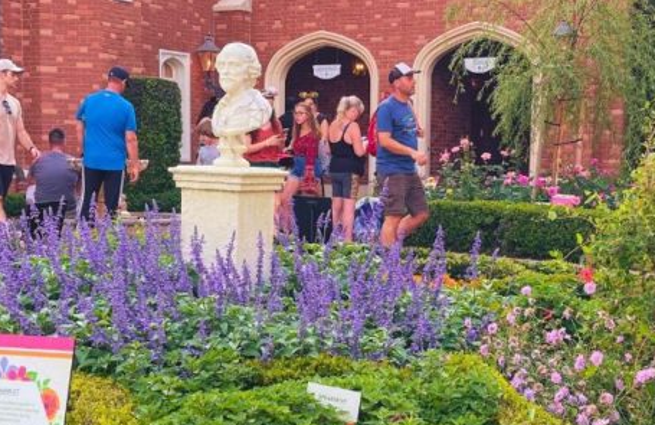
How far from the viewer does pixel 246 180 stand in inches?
257

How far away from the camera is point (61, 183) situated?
8789 mm

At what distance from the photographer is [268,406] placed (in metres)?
3.79

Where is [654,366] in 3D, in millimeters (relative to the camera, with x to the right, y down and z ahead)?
(1322, 625, 4288)

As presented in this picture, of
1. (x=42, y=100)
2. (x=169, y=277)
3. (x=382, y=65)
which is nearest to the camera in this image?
(x=169, y=277)

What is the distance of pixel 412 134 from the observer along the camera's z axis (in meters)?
8.72

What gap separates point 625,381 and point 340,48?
58.9ft

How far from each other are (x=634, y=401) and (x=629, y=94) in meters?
10.2

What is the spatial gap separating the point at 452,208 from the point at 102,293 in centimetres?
708

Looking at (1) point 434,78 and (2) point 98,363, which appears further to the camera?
(1) point 434,78

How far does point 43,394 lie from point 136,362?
5.53ft

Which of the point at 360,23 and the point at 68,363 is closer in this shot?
the point at 68,363

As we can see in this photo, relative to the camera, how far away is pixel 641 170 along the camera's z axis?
4.60 m

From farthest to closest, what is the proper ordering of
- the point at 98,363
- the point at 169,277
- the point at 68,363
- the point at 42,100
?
the point at 42,100 > the point at 169,277 > the point at 98,363 > the point at 68,363

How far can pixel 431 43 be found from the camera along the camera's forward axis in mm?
19782

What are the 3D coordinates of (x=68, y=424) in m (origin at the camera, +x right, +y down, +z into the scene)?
(-1.02, 0.83, 4.15)

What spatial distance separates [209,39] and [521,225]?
1008 centimetres

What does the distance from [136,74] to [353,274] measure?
496 inches

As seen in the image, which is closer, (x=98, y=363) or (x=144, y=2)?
(x=98, y=363)

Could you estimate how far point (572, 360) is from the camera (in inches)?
187

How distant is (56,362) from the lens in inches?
118

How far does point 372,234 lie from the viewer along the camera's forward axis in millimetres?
6539

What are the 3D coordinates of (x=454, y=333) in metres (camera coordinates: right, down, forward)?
(0.66, 0.63, 5.51)
